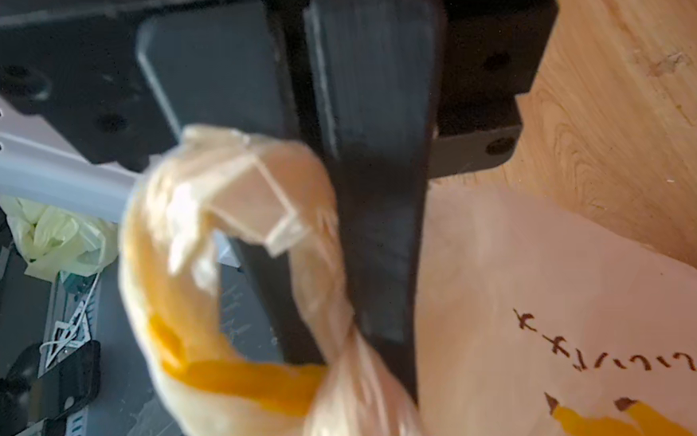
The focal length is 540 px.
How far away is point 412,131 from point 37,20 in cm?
5.5

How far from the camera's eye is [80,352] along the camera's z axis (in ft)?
2.425

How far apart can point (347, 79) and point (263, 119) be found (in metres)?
0.014

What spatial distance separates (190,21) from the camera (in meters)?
0.084

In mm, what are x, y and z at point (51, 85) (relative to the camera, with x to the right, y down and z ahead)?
(-47, -20, 96)

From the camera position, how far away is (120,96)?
100 mm

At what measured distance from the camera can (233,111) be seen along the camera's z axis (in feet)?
0.272

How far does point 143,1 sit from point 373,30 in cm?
3.4

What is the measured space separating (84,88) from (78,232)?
2.380ft

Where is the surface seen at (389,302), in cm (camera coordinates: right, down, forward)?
(0.7, 1.3, 8.7)

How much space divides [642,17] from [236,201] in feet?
1.564

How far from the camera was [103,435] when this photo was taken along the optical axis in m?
0.658

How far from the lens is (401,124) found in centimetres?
8.1

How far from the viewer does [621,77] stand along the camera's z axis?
42.6cm

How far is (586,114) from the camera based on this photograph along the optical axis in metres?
0.433

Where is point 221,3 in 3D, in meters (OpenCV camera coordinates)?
(-0.018, -0.029, 0.083)

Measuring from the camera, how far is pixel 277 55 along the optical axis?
0.082 m
